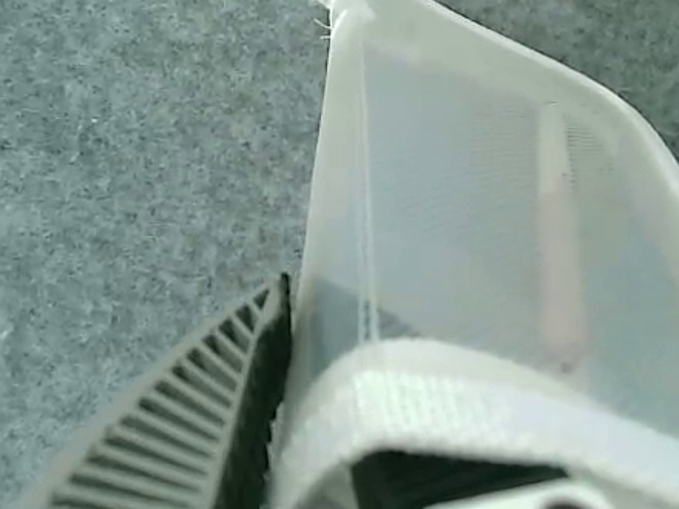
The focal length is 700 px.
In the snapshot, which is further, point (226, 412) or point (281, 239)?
point (281, 239)

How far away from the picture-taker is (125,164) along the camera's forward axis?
0.824 ft

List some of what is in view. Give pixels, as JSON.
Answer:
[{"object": "mesh pouch", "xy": [494, 202]}]

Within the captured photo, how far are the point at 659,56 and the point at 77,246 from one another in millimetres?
232

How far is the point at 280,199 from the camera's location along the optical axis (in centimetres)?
25.8

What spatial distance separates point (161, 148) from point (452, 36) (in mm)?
115

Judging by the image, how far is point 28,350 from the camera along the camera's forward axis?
0.836 ft

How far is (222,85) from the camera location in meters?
0.252

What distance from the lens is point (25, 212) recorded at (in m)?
0.250

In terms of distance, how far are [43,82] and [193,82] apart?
0.051 m

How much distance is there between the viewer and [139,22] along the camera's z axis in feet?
0.809

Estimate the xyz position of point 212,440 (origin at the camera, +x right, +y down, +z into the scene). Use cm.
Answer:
(-1.6, 2.4, 9.3)

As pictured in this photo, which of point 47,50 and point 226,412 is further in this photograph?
point 47,50

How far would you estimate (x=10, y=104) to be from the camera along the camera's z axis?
9.65 inches

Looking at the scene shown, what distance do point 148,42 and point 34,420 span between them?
0.461 ft

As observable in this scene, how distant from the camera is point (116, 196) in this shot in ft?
0.827

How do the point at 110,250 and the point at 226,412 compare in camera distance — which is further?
the point at 110,250

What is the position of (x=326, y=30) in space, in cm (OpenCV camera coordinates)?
(-0.5, -8.3, 25.3)
